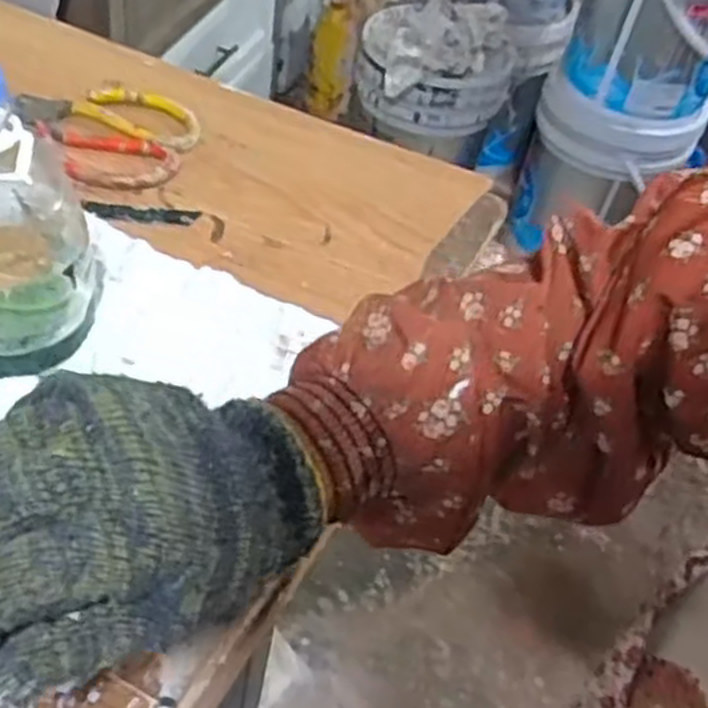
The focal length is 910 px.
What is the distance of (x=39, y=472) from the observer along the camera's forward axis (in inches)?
9.95

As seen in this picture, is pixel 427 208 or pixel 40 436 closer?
pixel 40 436

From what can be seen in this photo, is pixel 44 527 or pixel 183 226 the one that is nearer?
pixel 44 527

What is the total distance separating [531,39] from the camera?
2059 millimetres

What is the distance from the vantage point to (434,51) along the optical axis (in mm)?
1835

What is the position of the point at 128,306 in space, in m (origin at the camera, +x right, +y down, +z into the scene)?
(-0.145, -0.031, 0.573)

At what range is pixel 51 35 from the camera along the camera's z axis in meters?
0.79

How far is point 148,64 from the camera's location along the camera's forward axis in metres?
0.77

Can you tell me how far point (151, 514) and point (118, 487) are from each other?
0.041 ft

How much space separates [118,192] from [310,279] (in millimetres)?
159

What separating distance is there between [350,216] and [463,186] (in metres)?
0.10

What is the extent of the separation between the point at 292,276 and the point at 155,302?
0.321 feet

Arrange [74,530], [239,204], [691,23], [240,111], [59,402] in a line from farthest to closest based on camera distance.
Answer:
[691,23] → [240,111] → [239,204] → [59,402] → [74,530]

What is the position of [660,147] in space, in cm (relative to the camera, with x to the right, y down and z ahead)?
(58.4, -39.6, 186.6)

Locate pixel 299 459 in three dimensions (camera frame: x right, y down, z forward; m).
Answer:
(-0.020, 0.037, 0.313)

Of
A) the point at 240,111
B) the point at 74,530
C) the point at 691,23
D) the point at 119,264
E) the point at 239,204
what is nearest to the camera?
the point at 74,530

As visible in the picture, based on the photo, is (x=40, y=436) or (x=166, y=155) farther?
(x=166, y=155)

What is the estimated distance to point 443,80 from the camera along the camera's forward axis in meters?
1.84

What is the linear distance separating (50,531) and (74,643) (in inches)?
1.50

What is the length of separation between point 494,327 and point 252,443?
10.5 cm

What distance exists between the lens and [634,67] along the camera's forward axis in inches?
69.00

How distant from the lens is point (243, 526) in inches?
10.83

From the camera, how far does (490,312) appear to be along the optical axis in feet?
1.18
